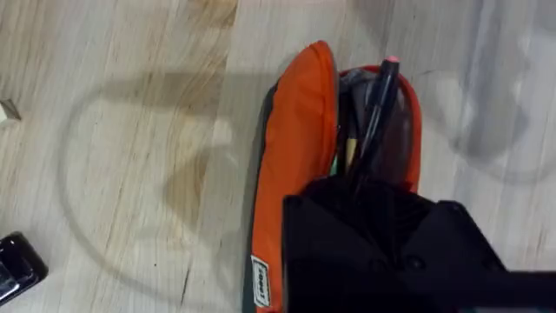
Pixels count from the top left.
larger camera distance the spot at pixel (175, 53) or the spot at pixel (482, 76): The spot at pixel (482, 76).
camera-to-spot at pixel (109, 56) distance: 0.25 m.
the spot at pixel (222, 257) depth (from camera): 0.27 m.
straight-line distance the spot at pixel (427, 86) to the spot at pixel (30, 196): 0.35 m.
